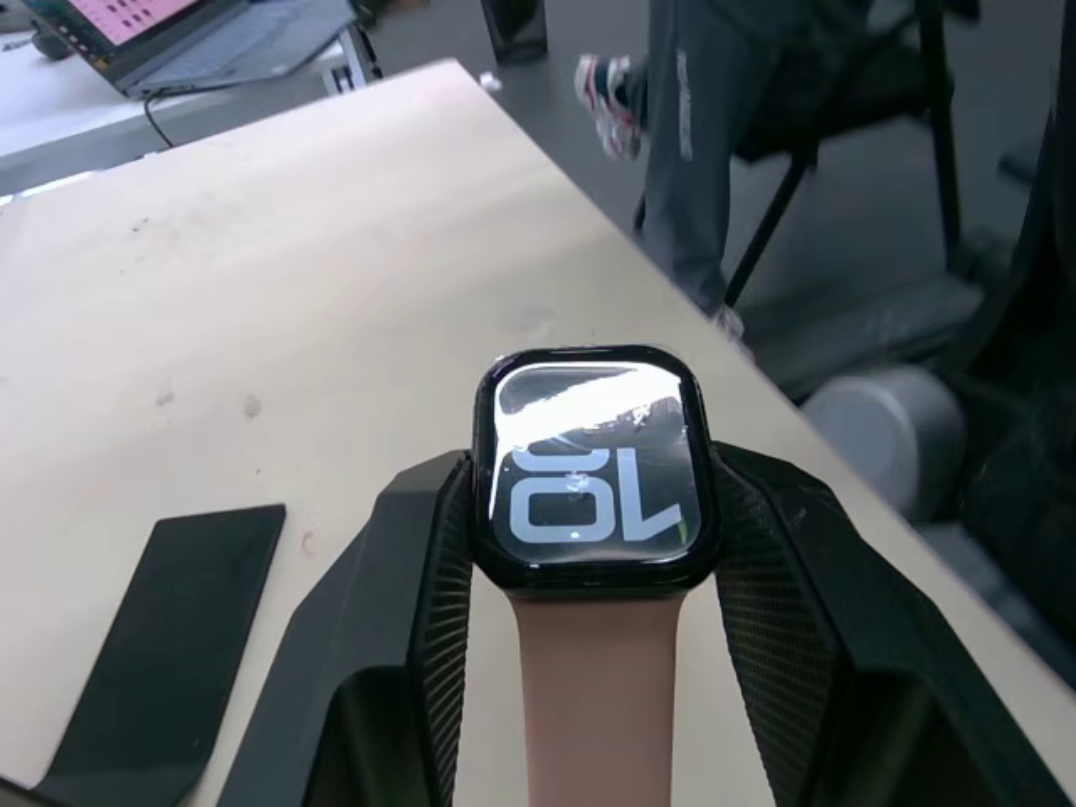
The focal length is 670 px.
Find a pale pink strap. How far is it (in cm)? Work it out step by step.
Position in the image: (599, 659)
Opposite edges: (524, 703), (672, 701)
Span in the image = sqrt((672 - 524)^2 + (703 - 701)^2) = 148 px
True span ≈ 2.1 cm
Distance = focal length * true span / span in the image = 670 * 2.1 / 148 = 9.5 cm
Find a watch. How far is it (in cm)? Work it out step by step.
Position in the image: (596, 537)
Opposite edges: (488, 576), (706, 576)
Span in the image = 706 - 488 = 218 px
True span ≈ 2.7 cm
Distance = focal length * true span / span in the image = 670 * 2.7 / 218 = 8.3 cm
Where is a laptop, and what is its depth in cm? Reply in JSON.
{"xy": [152, 46], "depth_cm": 86.1}
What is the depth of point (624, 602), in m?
0.087
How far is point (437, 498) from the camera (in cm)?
8.5
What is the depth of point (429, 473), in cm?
9.5
